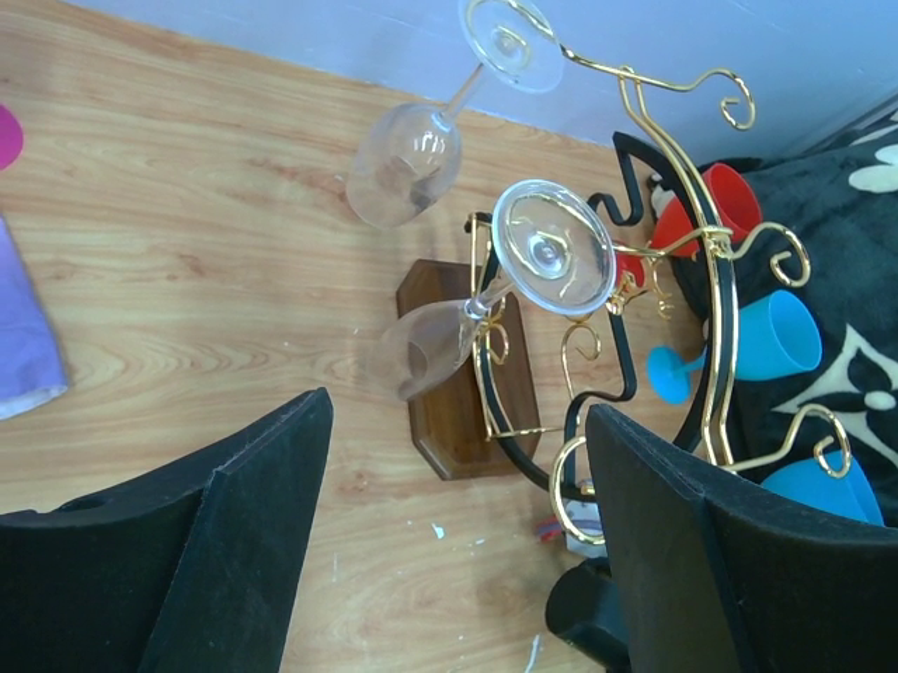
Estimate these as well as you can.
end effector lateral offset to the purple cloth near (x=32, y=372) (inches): 10.9 left
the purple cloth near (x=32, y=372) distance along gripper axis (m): 0.122
